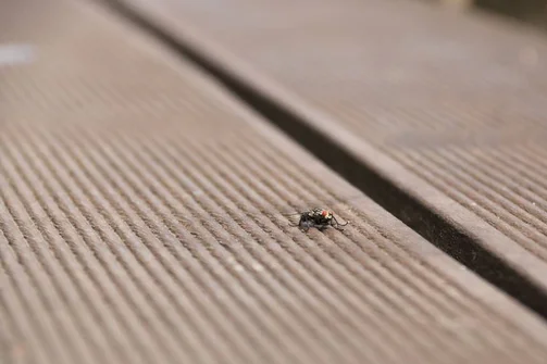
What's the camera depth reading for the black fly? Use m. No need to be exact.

0.24 metres

